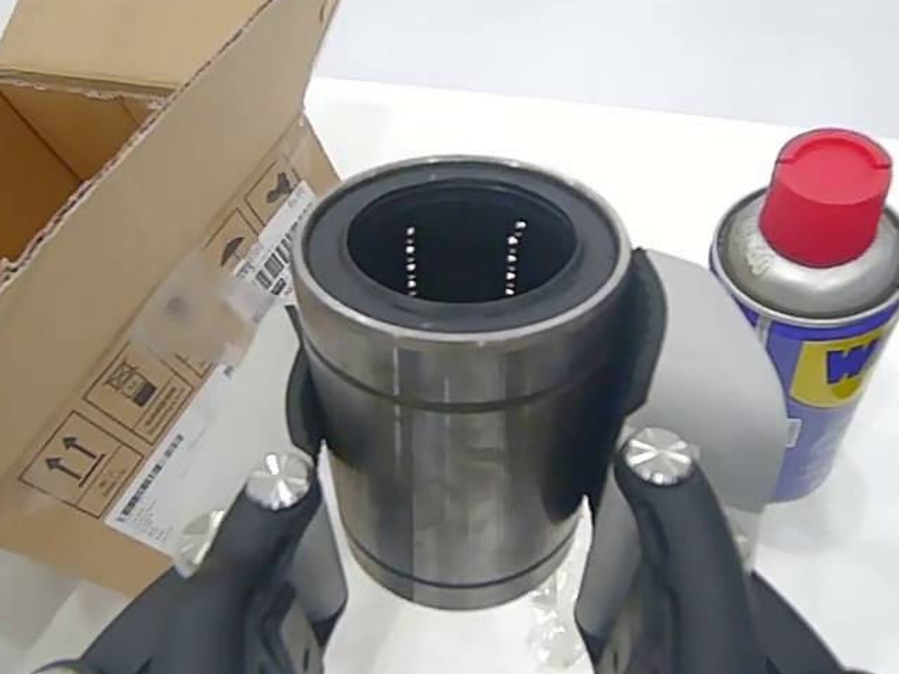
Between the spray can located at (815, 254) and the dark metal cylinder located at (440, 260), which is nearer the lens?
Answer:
The dark metal cylinder
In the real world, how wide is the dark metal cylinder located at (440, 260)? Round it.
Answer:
~4 cm
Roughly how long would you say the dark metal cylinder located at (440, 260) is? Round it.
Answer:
~8 cm
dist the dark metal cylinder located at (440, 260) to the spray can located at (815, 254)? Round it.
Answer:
~14 cm
